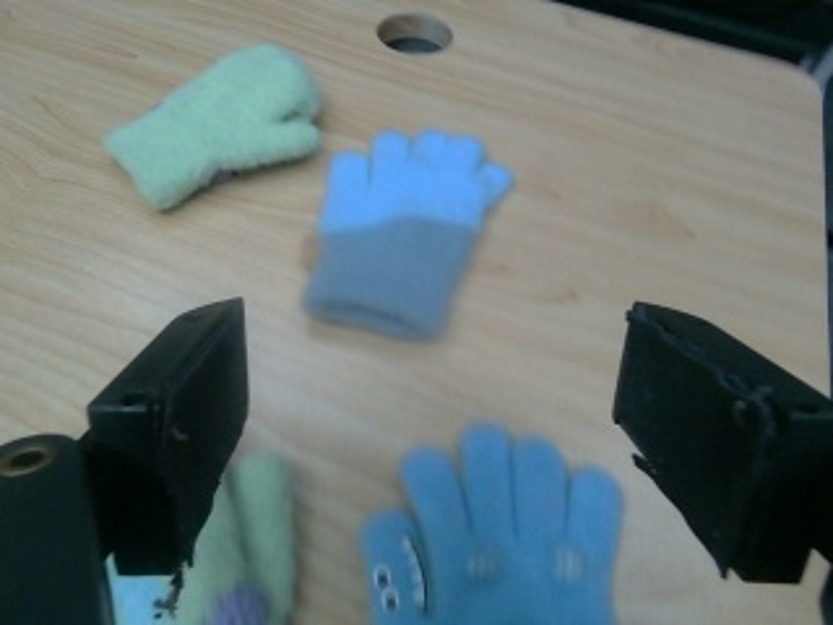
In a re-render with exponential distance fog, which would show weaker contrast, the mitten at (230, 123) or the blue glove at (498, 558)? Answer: The mitten
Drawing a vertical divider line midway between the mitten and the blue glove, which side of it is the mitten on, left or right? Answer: Left
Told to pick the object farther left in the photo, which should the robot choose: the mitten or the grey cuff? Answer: The mitten
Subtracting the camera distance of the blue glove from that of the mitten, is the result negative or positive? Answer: Positive
